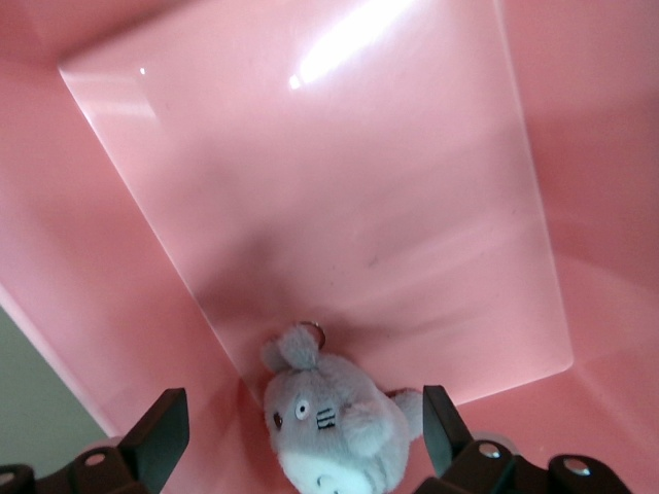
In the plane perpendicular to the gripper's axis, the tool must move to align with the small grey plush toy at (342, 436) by 1.7 cm to the right and 4.6 cm down.
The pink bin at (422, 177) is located 13.2 cm from the end effector's fingertips.
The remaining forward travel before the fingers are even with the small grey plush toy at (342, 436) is 4.3 cm.
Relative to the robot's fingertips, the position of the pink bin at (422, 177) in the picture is higher.
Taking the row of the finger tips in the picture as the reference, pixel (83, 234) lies above it.
